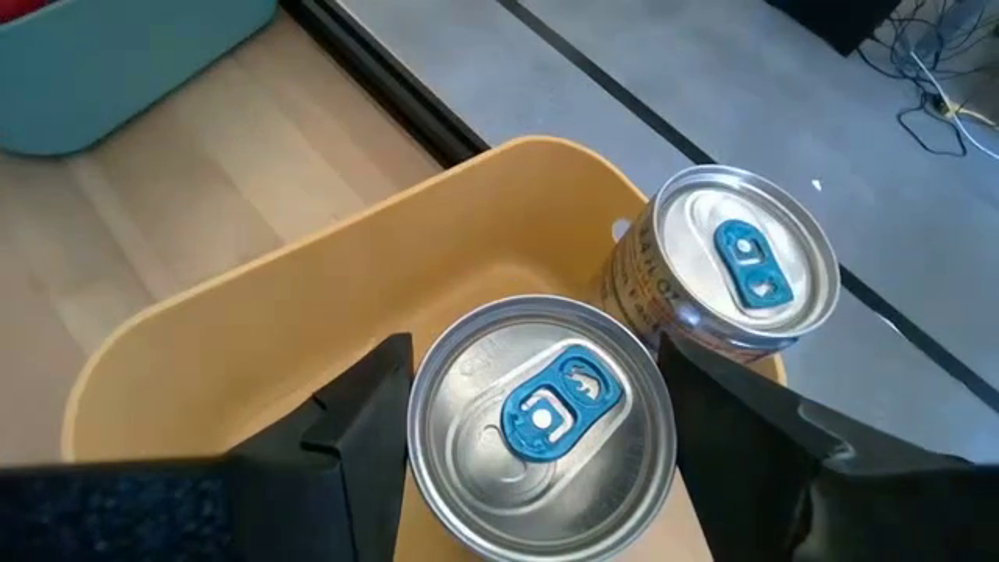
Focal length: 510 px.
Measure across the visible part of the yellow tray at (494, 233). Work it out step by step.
True size: about 20.3 cm
Edges: (64, 424), (630, 184)
Size in the image = sqrt((630 - 64)^2 + (424 - 184)^2) = 615 px
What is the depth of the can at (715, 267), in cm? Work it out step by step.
True size: about 4.9 cm
Edges: (644, 209), (800, 336)
Size in the image = sqrt((800 - 644)^2 + (336 - 209)^2) = 201 px
Depth = focal length * true size / size in the image = 510 * 4.9 / 201 = 12.4 cm
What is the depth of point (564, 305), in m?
0.11
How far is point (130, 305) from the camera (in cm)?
22.6
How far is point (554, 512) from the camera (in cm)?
9.1
